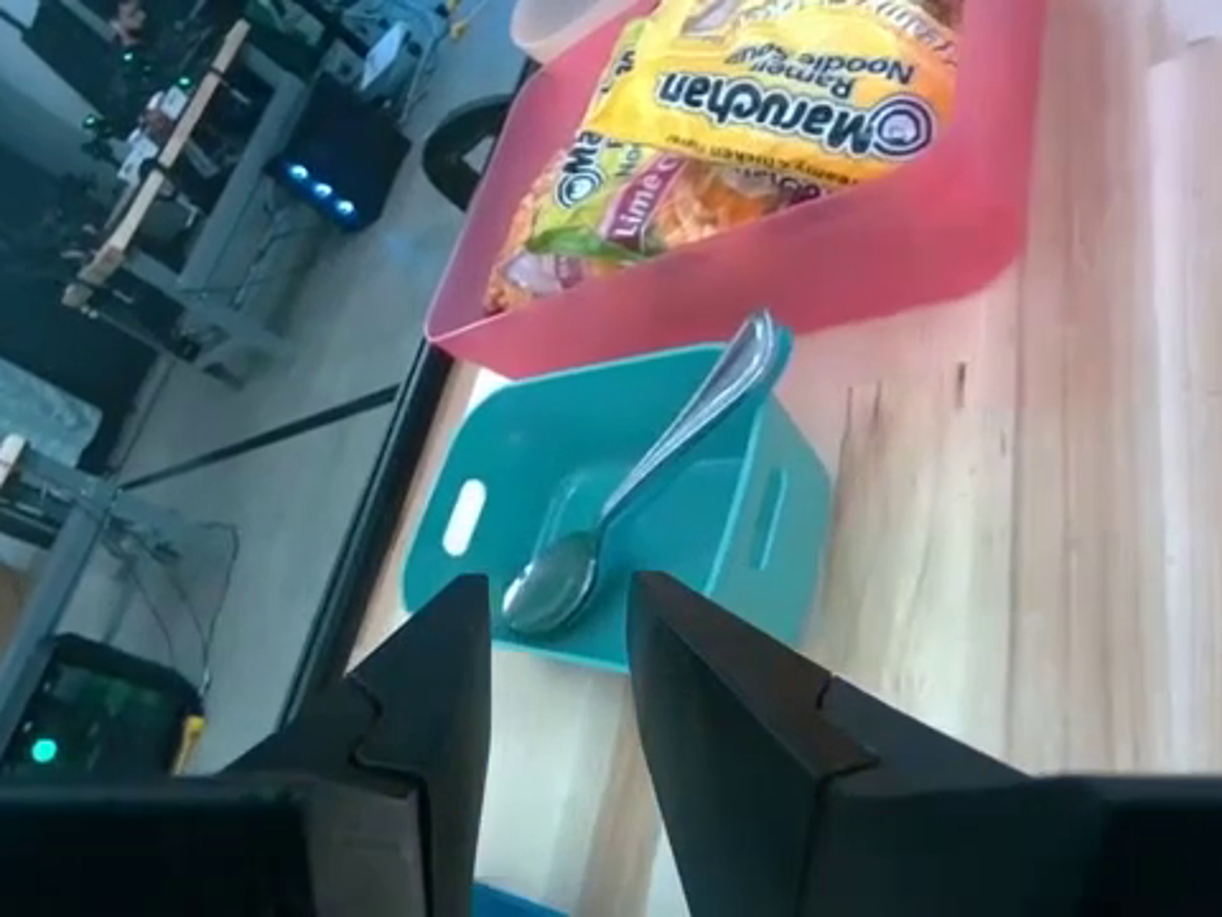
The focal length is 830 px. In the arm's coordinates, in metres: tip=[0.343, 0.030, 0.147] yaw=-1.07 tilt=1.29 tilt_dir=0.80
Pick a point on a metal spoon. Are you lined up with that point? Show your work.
Metal spoon: at (630, 497)
Spot straight below the gripper: (1037, 902)
Error right in the image ~ -0.053 m
Error up in the image ~ 0.130 m
Image right, in the arm's axes = (cos(yaw), sin(yaw)) = (cos(-1.07), sin(-1.07)) = (0.480, -0.877)
Image up, in the arm's axes = (-sin(yaw), cos(yaw)) = (0.877, 0.480)
Move = error right * image right + error up * image up = -0.053 * (0.480, -0.877) + 0.130 * (0.877, 0.480) = (0.089, 0.109) m
New position = tip + move = (0.343, 0.030) + (0.089, 0.109) = (0.432, 0.139) m
Distance to move = sqrt(0.089**2 + 0.109**2) = 0.141 m
Lined up (within 0.02 m)? 0.141 >= 0.02, so no
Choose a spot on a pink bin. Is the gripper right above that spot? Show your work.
Pink bin: at (948, 233)
Spot straight below the gripper: (1037, 902)
Error right in the image ~ 0.068 m (as if seen from straight overhead; perspective puts the point's pixel left of the landing spot)
Error up in the image ~ 0.160 m
Image right, in the arm's axes = (cos(yaw), sin(yaw)) = (cos(-1.07), sin(-1.07)) = (0.480, -0.877)
Image up, in the arm's axes = (-sin(yaw), cos(yaw)) = (0.877, 0.480)
Move = error right * image right + error up * image up = 0.068 * (0.480, -0.877) + 0.160 * (0.877, 0.480) = (0.173, 0.017) m
New position = tip + move = (0.343, 0.030) + (0.173, 0.017) = (0.516, 0.047) m
Distance to move = sqrt(0.173**2 + 0.017**2) = 0.174 m
Lined up (within 0.02 m)? 0.174 >= 0.02, so no
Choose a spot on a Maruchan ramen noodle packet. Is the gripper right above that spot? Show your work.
Maruchan ramen noodle packet: at (744, 128)
Spot straight below the gripper: (1037, 902)
Error right in the image ~ 0.039 m (as if seen from straight overhead; perspective puts the point's pixel left of the landing spot)
Error up in the image ~ 0.229 m
Image right, in the arm's axes = (cos(yaw), sin(yaw)) = (cos(-1.07), sin(-1.07)) = (0.480, -0.877)
Image up, in the arm's axes = (-sin(yaw), cos(yaw)) = (0.877, 0.480)
Move = error right * image right + error up * image up = 0.039 * (0.480, -0.877) + 0.229 * (0.877, 0.480) = (0.220, 0.076) m
New position = tip + move = (0.343, 0.030) + (0.220, 0.076) = (0.563, 0.106) m
Distance to move = sqrt(0.220**2 + 0.076**2) = 0.233 m
Lined up (within 0.02 m)? 0.233 >= 0.02, so no
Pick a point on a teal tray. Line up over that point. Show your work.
Teal tray: at (693, 513)
Spot straight below the gripper: (1037, 902)
Error right in the image ~ -0.052 m
Error up in the image ~ 0.148 m
Image right, in the arm's axes = (cos(yaw), sin(yaw)) = (cos(-1.07), sin(-1.07)) = (0.480, -0.877)
Image up, in the arm's axes = (-sin(yaw), cos(yaw)) = (0.877, 0.480)
Move = error right * image right + error up * image up = -0.052 * (0.480, -0.877) + 0.148 * (0.877, 0.480) = (0.105, 0.117) m
New position = tip + move = (0.343, 0.030) + (0.105, 0.117) = (0.448, 0.147) m
Distance to move = sqrt(0.105**2 + 0.117**2) = 0.157 m
Lined up to begin with (within 0.02 m)? 0.157 >= 0.02, so no
